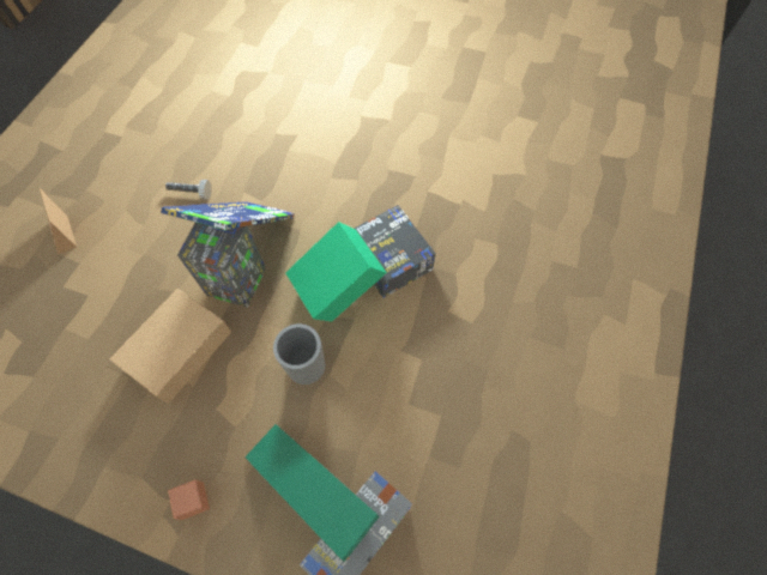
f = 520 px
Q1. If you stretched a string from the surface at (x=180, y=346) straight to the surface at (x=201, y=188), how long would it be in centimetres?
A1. 24

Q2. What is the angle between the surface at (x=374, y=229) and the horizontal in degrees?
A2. 0

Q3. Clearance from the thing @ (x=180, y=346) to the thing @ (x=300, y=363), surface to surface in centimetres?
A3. 8

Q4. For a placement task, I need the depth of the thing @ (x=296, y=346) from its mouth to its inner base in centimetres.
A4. 7

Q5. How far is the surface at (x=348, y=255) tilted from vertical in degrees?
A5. 59

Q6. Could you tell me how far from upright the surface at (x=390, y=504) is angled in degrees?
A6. 90

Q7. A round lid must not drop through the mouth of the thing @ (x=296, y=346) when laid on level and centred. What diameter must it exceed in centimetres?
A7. 5

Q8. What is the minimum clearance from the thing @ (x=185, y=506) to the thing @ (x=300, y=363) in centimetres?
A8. 15

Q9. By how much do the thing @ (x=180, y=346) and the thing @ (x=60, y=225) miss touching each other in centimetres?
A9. 19

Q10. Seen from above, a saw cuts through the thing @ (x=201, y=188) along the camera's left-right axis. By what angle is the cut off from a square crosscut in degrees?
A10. 83

